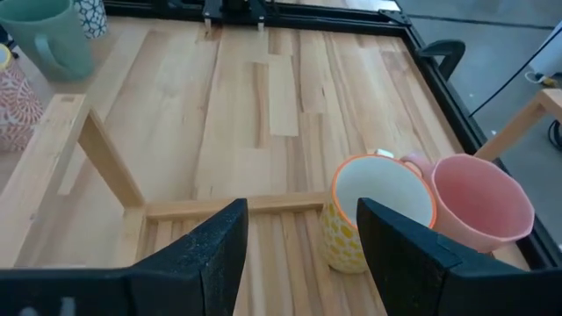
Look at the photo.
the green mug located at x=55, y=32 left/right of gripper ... Left.
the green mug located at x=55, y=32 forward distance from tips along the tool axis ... 0.314m.
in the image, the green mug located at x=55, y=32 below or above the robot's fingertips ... Above.
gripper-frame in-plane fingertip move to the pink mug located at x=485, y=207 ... Right: 0.195m and down: 0.087m.
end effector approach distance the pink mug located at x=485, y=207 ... 0.151m.
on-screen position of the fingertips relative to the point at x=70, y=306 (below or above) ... Above.
